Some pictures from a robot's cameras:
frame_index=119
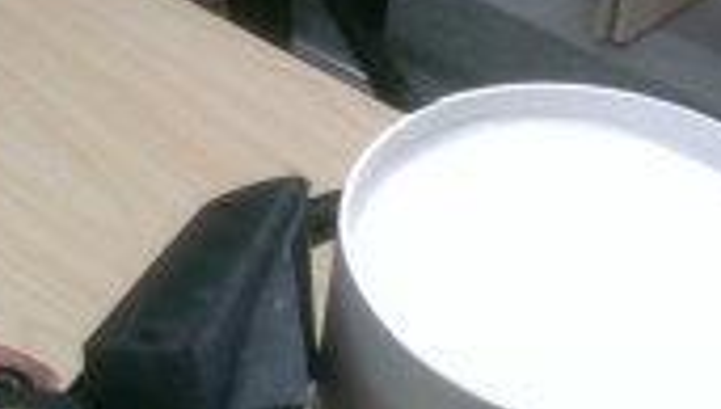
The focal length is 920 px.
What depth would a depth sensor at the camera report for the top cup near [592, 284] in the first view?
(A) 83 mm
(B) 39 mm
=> A
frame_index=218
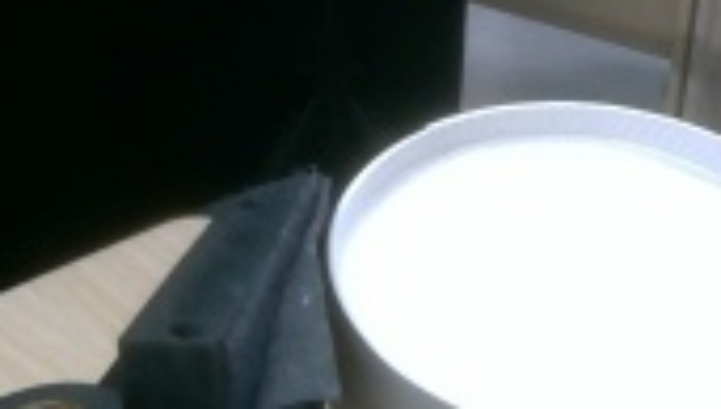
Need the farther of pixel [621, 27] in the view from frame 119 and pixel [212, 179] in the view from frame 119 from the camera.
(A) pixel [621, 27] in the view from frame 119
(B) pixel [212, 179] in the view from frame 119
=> A
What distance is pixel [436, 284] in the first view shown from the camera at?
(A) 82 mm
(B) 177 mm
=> A
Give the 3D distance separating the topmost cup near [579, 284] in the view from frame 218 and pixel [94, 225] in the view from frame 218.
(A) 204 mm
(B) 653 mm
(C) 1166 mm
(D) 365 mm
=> C
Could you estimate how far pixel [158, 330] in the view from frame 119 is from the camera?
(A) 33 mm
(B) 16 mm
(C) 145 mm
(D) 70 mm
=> D
